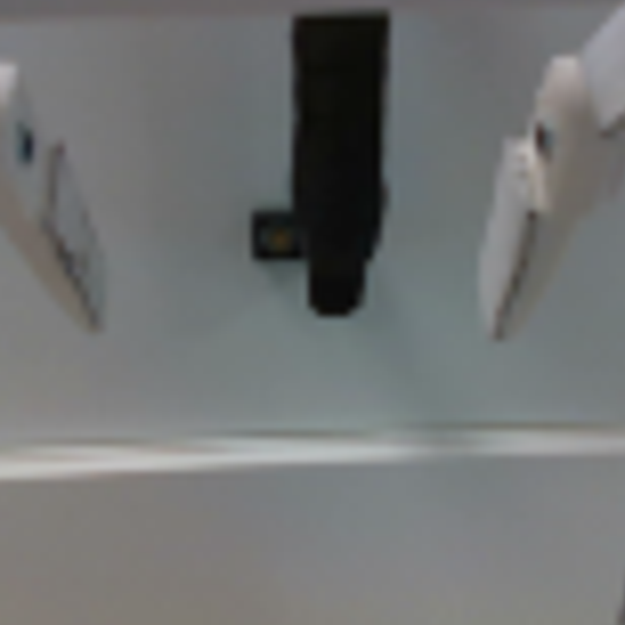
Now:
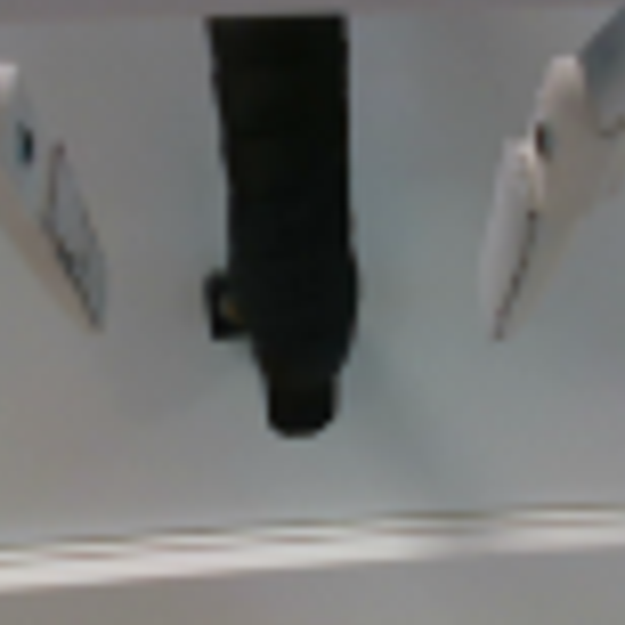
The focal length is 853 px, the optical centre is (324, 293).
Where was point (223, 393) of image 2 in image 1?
[258, 313]
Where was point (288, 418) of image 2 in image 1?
[325, 299]
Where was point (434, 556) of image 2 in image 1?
[423, 458]
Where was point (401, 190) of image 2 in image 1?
[408, 147]
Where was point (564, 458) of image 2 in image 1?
[530, 380]
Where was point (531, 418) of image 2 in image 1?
[504, 344]
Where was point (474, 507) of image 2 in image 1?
[456, 421]
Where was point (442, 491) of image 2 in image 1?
[431, 406]
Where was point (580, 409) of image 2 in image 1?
[543, 338]
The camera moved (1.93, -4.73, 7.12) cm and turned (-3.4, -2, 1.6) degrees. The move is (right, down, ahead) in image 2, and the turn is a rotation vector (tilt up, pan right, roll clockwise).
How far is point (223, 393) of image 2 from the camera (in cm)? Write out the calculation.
Match in image 1: (258, 313)
Lens distortion: small
With the camera's turn undone = (258, 313) rotated by (3.4, 2, -1.6) degrees = (288, 264)
Disparity in y = 264 - 393 = -129 px
Pixels from centre = 264 - 293 = -29 px
Depth = (focal length * move down - pixels from centre * move ahead) / disparity = (853 * (-4.73) - (-29) * 7.12) / (-129) = (-4034.69 - (-206.48)) / (-129) = -3828.21 / (-129) = 29.7 cm
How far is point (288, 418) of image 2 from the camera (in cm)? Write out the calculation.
Match in image 1: (325, 299)
Lens distortion: small
With the camera's turn undone = (325, 299) rotated by (3.4, 2, -1.6) degrees = (354, 248)
Disparity in y = 248 - 418 = -170 px
Pixels from centre = 248 - 293 = -45 px
Depth = (focal length * move down - pixels from centre * move ahead) / disparity = (853 * (-4.73) - (-45) * 7.12) / (-170) = (-4034.69 - (-320.4)) / (-170) = -3714.29 / (-170) = 21.8 cm
